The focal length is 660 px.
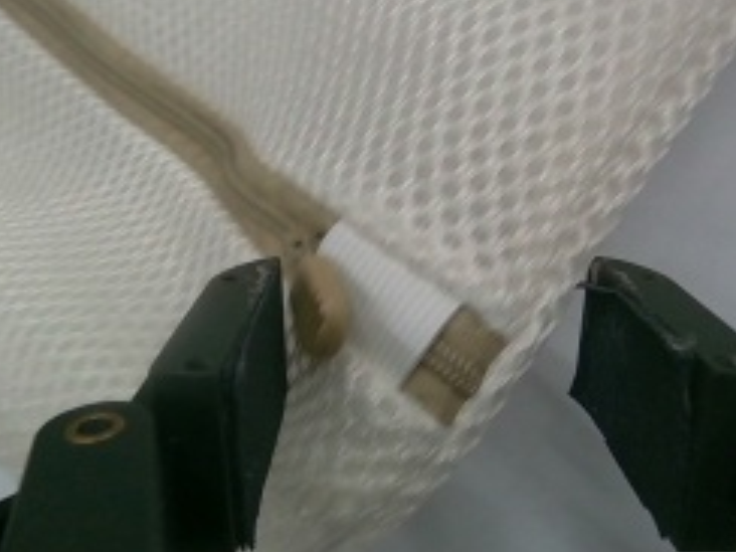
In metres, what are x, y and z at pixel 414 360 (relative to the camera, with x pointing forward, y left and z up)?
(0.094, -0.007, -0.012)

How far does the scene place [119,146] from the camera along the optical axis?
14.2 cm

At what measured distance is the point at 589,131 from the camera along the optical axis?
3.63 inches

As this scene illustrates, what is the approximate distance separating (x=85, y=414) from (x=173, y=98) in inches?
3.51

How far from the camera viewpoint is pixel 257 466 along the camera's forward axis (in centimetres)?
7.9

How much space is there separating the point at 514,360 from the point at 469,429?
0.012m

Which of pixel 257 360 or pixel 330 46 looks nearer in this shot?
pixel 257 360

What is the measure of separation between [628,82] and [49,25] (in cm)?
14.1

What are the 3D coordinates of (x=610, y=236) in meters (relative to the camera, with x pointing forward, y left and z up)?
(0.133, -0.050, 0.008)

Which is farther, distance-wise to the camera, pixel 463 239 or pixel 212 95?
pixel 212 95

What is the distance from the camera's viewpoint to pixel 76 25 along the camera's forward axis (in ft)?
0.536

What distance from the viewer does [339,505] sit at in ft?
0.311

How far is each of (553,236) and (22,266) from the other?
100 mm

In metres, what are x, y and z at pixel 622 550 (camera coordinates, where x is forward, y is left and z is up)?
(0.109, -0.043, -0.047)

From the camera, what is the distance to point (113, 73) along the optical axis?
0.152 meters

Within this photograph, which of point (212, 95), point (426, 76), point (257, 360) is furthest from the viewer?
point (212, 95)

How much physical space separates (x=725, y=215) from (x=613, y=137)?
0.053 m

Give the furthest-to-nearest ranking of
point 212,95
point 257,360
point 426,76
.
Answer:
point 212,95 > point 426,76 > point 257,360

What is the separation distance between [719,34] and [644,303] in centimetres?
4.4

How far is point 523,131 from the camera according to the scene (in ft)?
0.309

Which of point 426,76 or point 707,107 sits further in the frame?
point 707,107

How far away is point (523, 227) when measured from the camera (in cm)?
9.3

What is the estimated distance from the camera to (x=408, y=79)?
0.107m
